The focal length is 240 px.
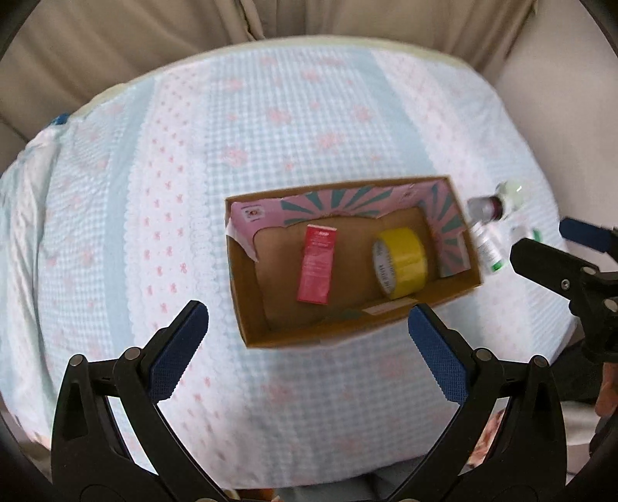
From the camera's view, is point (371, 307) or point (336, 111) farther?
point (336, 111)

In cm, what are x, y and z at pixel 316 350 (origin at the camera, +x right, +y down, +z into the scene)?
(1.3, 16.4, 33.4)

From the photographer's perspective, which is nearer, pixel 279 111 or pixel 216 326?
pixel 216 326

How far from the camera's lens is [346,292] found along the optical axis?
35.8 cm

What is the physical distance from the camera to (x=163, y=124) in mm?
440

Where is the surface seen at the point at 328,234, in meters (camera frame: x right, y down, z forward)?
(0.029, -0.010, 0.340)

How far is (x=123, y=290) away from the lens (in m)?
0.334

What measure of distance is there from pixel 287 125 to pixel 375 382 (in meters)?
0.509

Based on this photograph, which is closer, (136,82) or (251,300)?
(251,300)

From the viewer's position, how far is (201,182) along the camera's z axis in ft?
1.327

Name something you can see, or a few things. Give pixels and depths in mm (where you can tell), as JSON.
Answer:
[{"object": "red band", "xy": [489, 207]}, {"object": "open cardboard box", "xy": [460, 286], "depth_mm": 289}, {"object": "red carton", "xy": [317, 265], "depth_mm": 335}, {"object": "yellow tape roll", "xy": [402, 263], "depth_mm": 278}]

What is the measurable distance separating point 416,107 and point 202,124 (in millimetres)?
529

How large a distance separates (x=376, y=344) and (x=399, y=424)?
0.550 feet

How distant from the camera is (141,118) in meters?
0.445

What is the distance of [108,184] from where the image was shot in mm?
390

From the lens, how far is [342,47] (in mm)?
539

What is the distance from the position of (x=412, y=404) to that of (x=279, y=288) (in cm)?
31.2

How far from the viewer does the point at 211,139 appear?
0.433m
